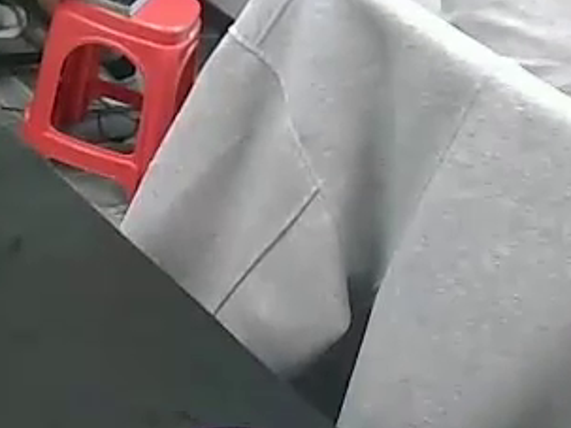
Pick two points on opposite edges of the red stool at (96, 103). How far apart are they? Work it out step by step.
Physical span ≈ 35.2 cm
Opposite edges: (69, 163), (142, 7)
Apparent span = √((142 - 69)² + (163 - 7)²) = 172 px
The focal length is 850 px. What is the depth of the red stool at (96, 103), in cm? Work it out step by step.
Distance from the camera = focal length × physical span / apparent span = 850 × 35.2 / 172 = 174.0 cm
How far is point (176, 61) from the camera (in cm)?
172.4
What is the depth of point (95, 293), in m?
0.62
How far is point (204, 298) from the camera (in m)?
0.73
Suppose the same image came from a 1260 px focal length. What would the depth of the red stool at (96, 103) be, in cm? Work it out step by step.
Distance from the camera = focal length × physical span / apparent span = 1260 × 35.2 / 172 = 257.9 cm
